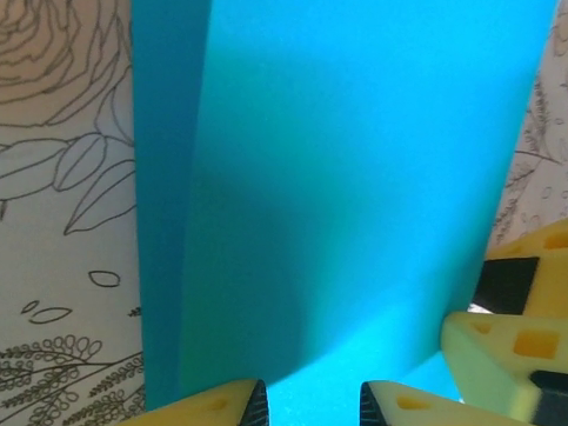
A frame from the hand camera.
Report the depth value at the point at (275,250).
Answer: about 8.9 centimeters
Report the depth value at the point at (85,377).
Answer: about 8.4 centimeters
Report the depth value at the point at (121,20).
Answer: about 7.6 centimeters
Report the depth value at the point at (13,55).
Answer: about 6.9 centimeters
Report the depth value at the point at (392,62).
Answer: about 9.6 centimeters
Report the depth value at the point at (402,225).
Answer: about 11.2 centimeters
